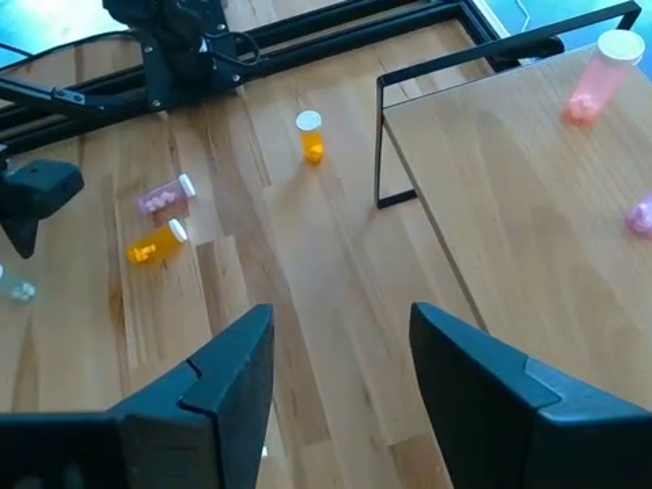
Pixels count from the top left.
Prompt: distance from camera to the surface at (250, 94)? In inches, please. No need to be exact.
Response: about 23 in

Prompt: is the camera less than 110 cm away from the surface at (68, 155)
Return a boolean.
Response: true

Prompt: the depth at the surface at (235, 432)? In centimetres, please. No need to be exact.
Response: about 7 cm

